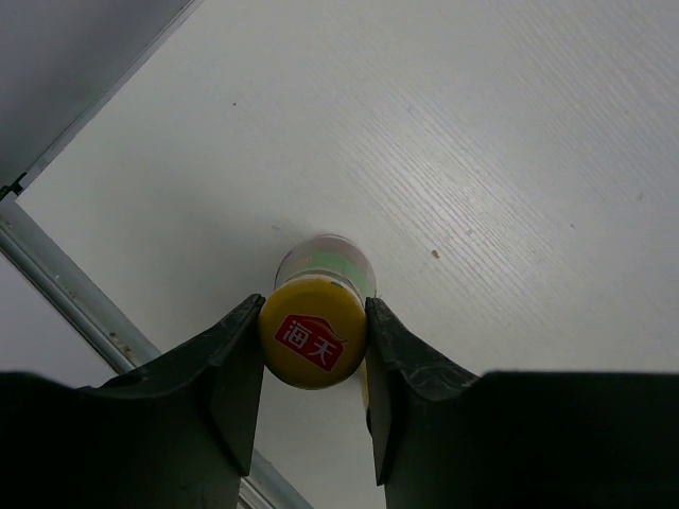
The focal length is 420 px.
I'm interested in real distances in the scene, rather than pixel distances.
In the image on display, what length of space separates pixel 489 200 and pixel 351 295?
0.711 ft

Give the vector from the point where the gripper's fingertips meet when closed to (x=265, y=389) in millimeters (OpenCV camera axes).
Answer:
(-46, 85, 173)

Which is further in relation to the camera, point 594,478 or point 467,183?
point 467,183

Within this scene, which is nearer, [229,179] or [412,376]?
[412,376]

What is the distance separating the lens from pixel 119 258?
318 millimetres

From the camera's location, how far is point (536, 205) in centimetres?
30.1

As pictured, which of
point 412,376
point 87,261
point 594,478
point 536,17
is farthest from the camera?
point 87,261

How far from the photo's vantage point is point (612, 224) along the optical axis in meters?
0.300

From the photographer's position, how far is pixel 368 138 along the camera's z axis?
0.993 feet

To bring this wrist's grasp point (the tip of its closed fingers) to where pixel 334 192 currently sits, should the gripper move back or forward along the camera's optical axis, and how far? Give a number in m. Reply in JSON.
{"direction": "forward", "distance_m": 0.158}

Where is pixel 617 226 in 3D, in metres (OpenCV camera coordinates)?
(0.209, -0.023, 0.300)

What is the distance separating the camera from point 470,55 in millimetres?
294

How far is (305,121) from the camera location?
303mm

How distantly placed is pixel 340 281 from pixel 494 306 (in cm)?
21.8

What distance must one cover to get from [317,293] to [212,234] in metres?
0.213

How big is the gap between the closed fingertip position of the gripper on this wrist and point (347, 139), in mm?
186

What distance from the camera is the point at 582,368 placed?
310 mm

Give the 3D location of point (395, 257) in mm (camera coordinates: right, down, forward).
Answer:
(47, -1, 309)

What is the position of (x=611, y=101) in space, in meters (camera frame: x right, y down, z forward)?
(0.199, -0.112, 0.293)

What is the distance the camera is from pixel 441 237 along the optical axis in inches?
12.07

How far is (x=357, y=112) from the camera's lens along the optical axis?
0.301 meters

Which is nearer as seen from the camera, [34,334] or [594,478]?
[594,478]

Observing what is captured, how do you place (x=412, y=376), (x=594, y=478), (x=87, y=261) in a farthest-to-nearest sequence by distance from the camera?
(x=87, y=261), (x=412, y=376), (x=594, y=478)

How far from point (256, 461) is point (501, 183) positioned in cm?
28.8

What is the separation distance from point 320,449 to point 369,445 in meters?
0.038

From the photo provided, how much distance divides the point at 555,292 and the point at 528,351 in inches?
1.91

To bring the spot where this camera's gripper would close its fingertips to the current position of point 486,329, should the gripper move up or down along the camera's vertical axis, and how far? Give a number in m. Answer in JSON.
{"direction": "down", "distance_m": 0.036}
